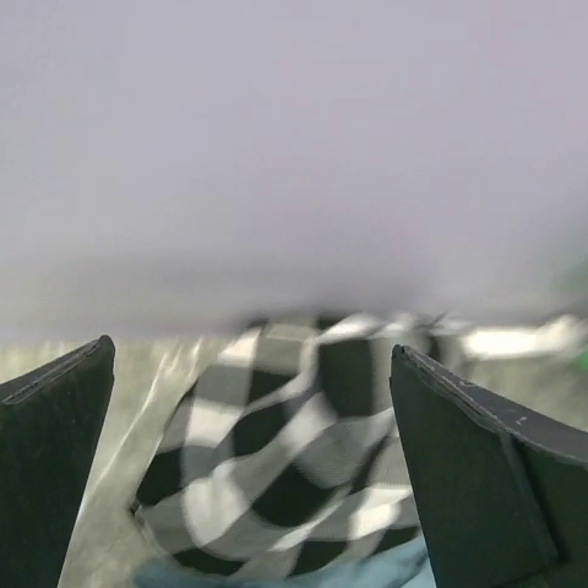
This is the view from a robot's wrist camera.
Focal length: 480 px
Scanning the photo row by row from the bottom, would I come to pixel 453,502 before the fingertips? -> Yes.
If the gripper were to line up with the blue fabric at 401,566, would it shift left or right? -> Right.
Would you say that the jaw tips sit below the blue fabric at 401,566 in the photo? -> No.
